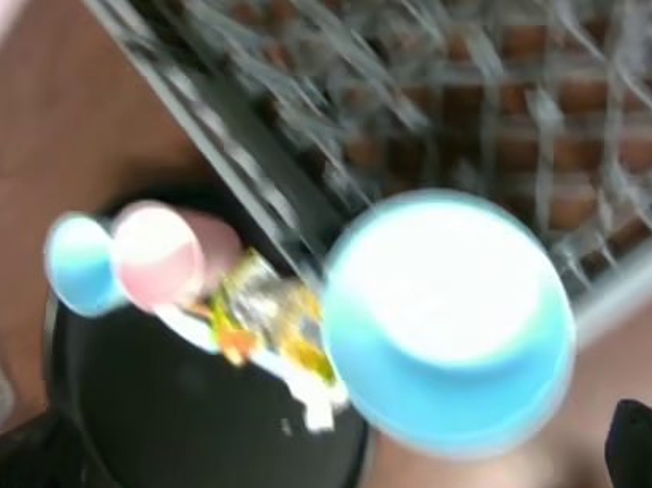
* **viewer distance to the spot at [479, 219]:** 254 millimetres
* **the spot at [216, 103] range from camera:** 389 millimetres
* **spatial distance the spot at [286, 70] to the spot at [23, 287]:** 389 millimetres
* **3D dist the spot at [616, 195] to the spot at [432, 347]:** 153 millimetres
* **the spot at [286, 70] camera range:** 408 millimetres
